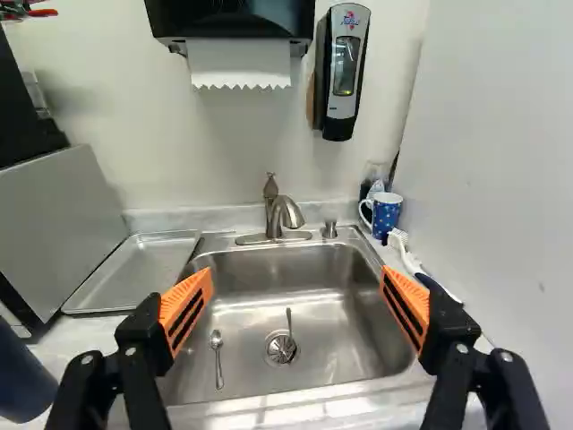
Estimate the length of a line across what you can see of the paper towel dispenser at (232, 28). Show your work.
Real span ≈ 28.9 cm
Endpoints: (151, 28), (313, 28)
Span in pixels = 313 - 151 = 162 px
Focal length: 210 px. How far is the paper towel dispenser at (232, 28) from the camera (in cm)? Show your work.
Depth = focal length · real span / span in pixels = 210 · 28.9 / 162 = 37.5 cm
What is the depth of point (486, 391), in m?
0.102
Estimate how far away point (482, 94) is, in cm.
39.7
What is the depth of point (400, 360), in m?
0.444
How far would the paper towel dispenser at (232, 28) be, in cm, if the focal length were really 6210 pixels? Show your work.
Depth = focal length · real span / span in pixels = 6210 · 28.9 / 162 = 1107.8 cm
